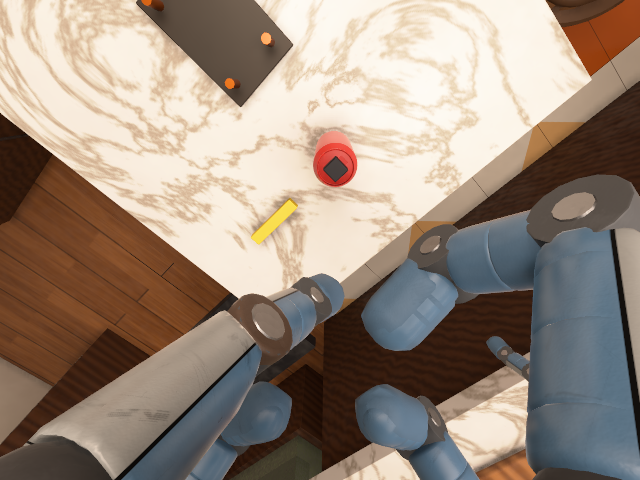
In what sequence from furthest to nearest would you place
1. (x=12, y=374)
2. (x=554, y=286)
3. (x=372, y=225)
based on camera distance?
(x=12, y=374) > (x=372, y=225) > (x=554, y=286)

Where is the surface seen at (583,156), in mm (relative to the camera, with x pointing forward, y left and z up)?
(1263, -1013, 321)

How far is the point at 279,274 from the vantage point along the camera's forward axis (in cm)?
74.6

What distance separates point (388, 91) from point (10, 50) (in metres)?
0.66

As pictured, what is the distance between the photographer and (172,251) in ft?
5.62

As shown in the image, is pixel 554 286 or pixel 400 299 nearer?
pixel 554 286

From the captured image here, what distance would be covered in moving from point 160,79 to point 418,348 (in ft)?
3.72

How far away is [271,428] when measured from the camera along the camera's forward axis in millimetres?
126

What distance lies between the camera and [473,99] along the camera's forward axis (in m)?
0.59

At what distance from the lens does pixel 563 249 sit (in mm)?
69

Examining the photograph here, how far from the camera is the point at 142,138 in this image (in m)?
0.63

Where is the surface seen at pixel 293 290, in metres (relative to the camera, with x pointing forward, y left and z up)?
(0.130, 0.010, -0.020)

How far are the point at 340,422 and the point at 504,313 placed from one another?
2.344 ft

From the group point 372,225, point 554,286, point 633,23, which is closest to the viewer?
point 554,286

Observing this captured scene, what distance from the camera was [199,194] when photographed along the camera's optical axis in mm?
671

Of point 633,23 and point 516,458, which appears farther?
point 633,23

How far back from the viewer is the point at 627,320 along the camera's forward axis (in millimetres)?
54

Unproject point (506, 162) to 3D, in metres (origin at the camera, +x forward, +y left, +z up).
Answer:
(1.471, -0.834, 0.347)

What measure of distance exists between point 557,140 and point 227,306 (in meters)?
1.53

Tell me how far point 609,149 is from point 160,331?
2.30m

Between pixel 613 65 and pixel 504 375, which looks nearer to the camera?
pixel 504 375

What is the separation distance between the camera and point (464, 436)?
90.6cm

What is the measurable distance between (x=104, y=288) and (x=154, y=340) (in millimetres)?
418
